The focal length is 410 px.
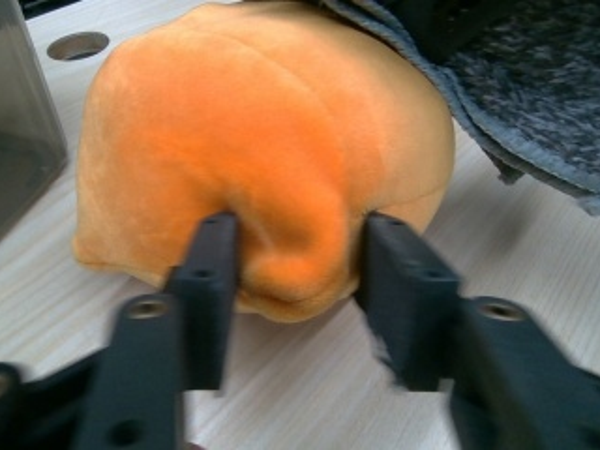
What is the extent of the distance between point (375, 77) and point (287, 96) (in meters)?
0.03

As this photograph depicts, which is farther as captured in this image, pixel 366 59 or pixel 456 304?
pixel 366 59

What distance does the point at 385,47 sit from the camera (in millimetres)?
130

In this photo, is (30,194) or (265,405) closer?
(265,405)

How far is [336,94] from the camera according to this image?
0.11m

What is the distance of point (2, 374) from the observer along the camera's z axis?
0.188 ft

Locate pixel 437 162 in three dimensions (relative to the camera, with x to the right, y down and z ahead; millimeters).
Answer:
(43, -20, 131)

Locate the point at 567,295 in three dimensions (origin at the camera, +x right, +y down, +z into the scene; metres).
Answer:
(0.113, 0.030, 0.181)

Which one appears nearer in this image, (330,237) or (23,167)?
(330,237)

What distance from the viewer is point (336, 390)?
150mm

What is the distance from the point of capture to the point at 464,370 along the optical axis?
0.07m

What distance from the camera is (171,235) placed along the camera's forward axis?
4.10 inches

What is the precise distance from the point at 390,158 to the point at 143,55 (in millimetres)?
72

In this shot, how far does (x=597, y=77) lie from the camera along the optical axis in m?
0.12

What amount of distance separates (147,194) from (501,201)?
0.590ft

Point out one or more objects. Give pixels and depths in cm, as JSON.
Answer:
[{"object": "orange plush", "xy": [263, 120], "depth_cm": 10.9}]

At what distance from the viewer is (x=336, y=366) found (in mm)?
156

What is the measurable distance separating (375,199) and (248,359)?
8.8cm
